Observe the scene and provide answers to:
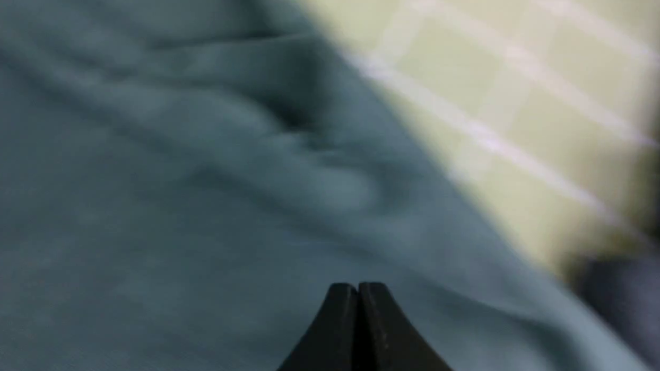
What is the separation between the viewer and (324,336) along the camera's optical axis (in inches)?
3.45

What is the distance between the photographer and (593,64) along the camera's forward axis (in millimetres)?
228

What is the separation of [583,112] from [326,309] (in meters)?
0.179

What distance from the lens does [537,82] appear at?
225 mm

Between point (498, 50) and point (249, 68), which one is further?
point (498, 50)

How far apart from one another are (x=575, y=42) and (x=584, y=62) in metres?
0.012

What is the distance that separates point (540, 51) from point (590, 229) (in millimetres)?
87

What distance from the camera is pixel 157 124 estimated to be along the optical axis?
0.586 ft

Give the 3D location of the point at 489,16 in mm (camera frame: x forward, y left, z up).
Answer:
(230, -76, 81)

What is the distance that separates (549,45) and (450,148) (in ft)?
0.245

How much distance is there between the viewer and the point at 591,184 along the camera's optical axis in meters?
0.210

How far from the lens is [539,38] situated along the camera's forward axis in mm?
231

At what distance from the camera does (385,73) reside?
0.723 feet

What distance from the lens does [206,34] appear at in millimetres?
196

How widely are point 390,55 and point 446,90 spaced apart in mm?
30

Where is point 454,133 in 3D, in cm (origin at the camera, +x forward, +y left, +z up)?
(21.5, -5.6, 2.3)

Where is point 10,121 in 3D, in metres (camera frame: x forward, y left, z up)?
(0.175, 0.113, 0.023)

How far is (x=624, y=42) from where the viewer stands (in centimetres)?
23.1

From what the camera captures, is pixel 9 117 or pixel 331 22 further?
pixel 331 22

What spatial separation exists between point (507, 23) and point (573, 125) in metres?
0.058
